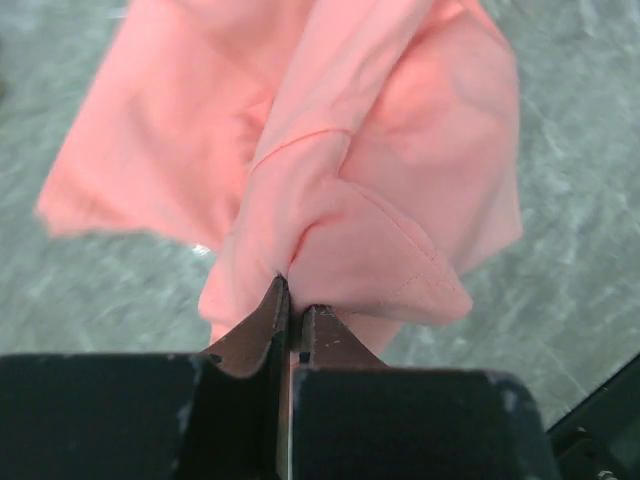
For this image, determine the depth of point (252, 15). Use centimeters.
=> 23.7 centimeters
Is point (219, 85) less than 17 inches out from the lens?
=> yes
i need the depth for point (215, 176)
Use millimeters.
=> 256 millimeters
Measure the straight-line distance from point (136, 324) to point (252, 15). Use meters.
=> 0.227 meters
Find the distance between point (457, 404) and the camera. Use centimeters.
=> 3.1 centimeters
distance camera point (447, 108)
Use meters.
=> 0.190 meters
